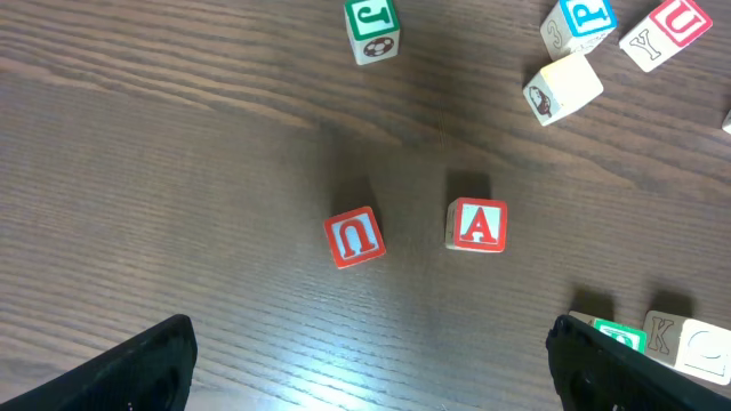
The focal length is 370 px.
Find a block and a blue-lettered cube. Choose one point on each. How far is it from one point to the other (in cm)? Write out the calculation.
Block: at (351, 227), depth ≈ 21.7 cm
Blue-lettered cube: at (579, 23), depth ≈ 23.2 cm
Gap in the image plane ≈ 19.2 cm
Depth gap = 23.2 - 21.7 = 1.5 cm
Straight-line distance = sqrt(gap in the image plane^2 + depth gap^2) = sqrt(19.2^2 + 1.5^2) = 19.3 cm
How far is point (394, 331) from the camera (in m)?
0.239
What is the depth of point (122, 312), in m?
0.244
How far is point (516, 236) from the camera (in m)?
0.246
